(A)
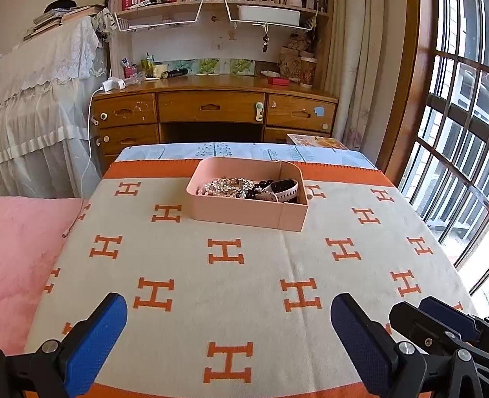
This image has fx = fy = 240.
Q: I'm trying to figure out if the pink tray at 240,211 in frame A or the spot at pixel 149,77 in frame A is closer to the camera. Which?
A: Of the two, the pink tray at 240,211 in frame A and the spot at pixel 149,77 in frame A, the one nearest the camera is the pink tray at 240,211 in frame A.
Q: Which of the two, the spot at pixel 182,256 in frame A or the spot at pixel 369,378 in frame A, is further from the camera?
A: Between the spot at pixel 182,256 in frame A and the spot at pixel 369,378 in frame A, the object deeper in the scene is the spot at pixel 182,256 in frame A.
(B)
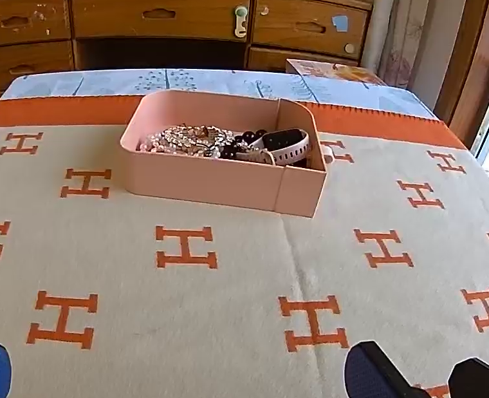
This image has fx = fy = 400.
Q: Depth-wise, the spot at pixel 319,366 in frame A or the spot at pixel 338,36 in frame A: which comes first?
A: Of the spot at pixel 319,366 in frame A and the spot at pixel 338,36 in frame A, the one in front from the camera's view is the spot at pixel 319,366 in frame A.
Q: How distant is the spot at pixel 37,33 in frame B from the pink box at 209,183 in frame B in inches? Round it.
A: The segment joining the pink box at 209,183 in frame B and the spot at pixel 37,33 in frame B has a length of 38 in.
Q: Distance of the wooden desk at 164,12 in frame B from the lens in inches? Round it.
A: The wooden desk at 164,12 in frame B has a depth from the camera of 39 in.
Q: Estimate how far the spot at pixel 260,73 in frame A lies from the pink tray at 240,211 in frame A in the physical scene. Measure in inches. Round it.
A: The direct distance between the pink tray at 240,211 in frame A and the spot at pixel 260,73 in frame A works out to 54 in.
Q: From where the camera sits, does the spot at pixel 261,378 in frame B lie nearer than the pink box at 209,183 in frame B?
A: yes
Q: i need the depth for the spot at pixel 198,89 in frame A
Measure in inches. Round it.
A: Relative to the camera, the spot at pixel 198,89 in frame A sits at a depth of 39 in.
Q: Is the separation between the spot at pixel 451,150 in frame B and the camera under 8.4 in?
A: no
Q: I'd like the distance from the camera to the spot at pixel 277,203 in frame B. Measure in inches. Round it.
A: Seen from the camera, the spot at pixel 277,203 in frame B lies at a depth of 14 in.
